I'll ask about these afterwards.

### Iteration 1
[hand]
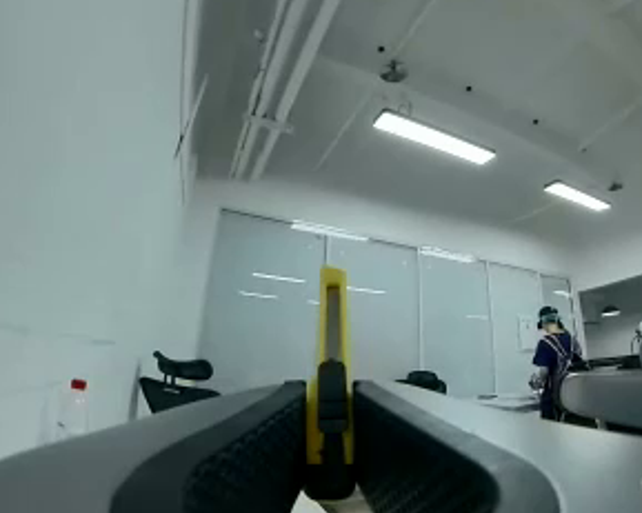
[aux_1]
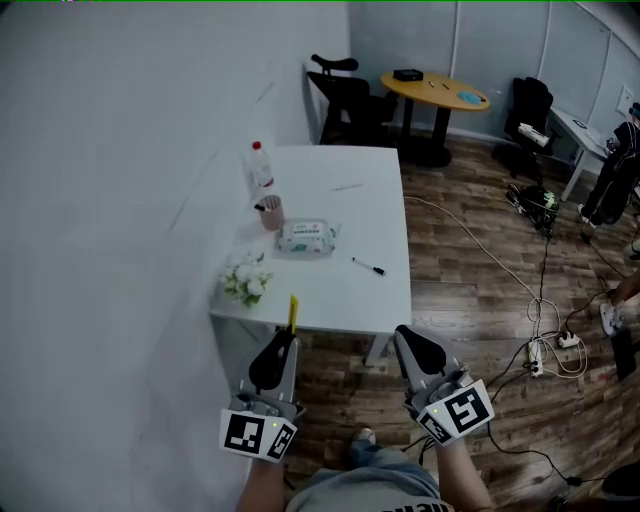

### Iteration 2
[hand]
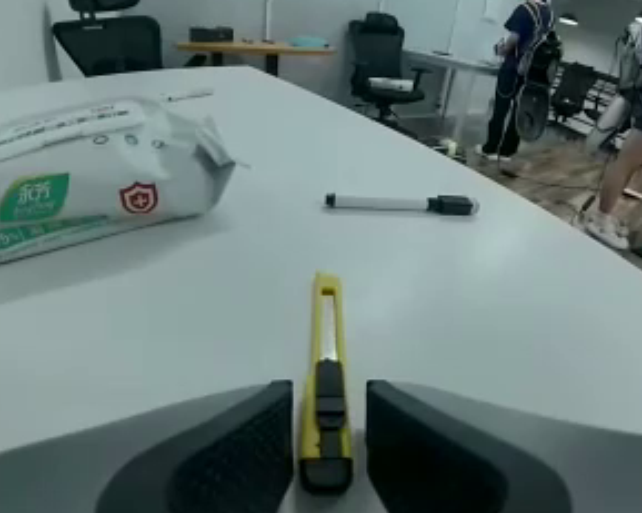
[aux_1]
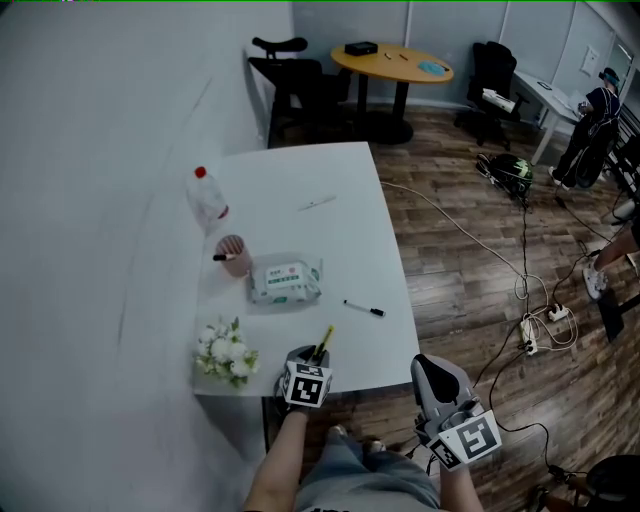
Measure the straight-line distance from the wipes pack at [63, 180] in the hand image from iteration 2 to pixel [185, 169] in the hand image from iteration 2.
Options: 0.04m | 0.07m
0.07m
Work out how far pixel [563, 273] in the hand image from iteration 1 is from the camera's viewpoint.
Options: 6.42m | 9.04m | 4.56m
4.56m
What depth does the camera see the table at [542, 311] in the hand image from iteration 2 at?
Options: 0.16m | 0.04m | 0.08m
0.16m
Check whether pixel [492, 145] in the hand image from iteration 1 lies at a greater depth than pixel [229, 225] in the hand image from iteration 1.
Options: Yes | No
Yes
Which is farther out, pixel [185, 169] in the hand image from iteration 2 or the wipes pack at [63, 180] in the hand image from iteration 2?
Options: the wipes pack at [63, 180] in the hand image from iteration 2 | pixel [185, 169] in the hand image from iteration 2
pixel [185, 169] in the hand image from iteration 2
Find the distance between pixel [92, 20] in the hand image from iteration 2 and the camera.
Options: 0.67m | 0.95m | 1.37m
0.95m
